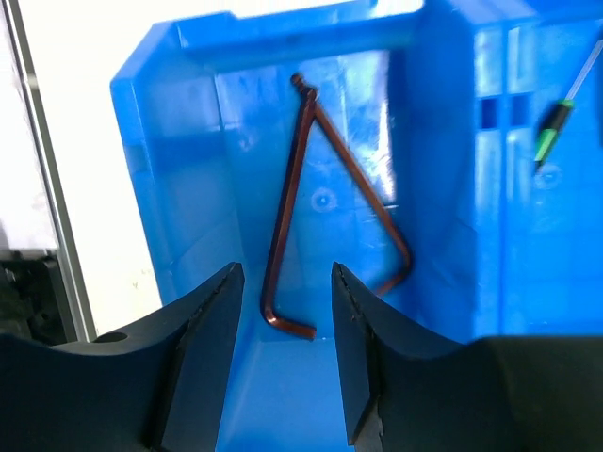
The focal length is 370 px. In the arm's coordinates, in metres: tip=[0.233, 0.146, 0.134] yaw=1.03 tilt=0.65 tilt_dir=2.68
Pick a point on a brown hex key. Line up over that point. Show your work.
Brown hex key: at (311, 110)
Going straight down, the gripper lands at: (303, 214)
Gap right in the picture ≈ 0.005 m
Gap up in the picture ≈ 0.071 m
Picture right, in the arm's axes = (cos(yaw), sin(yaw)) = (cos(1.03), sin(1.03)) = (0.515, 0.857)
Picture up, in the arm's axes = (-sin(yaw), cos(yaw)) = (-0.857, 0.515)
Move = gap right * picture right + gap up * picture up = 0.005 * (0.515, 0.857) + 0.071 * (-0.857, 0.515) = (-0.058, 0.041) m
Goal = tip + move = (0.233, 0.146) + (-0.058, 0.041) = (0.175, 0.187) m
Length of the move = sqrt((-0.058)^2 + 0.041^2) = 0.071 m
Lined up before the move (within 0.02 m)? 0.071 >= 0.02, so no
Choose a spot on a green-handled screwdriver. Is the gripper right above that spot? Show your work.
Green-handled screwdriver: at (558, 118)
Going straight down, the gripper lands at: (303, 214)
Gap right in the picture ≈ 0.160 m
Gap up in the picture ≈ 0.068 m
Picture right, in the arm's axes = (cos(yaw), sin(yaw)) = (cos(1.03), sin(1.03)) = (0.515, 0.857)
Picture up, in the arm's axes = (-sin(yaw), cos(yaw)) = (-0.857, 0.515)
Move = gap right * picture right + gap up * picture up = 0.160 * (0.515, 0.857) + 0.068 * (-0.857, 0.515) = (0.024, 0.172) m
Goal = tip + move = (0.233, 0.146) + (0.024, 0.172) = (0.257, 0.318) m
Length of the move = sqrt(0.024^2 + 0.172^2) = 0.174 m
Lined up (within 0.02 m)? 0.174 >= 0.02, so no
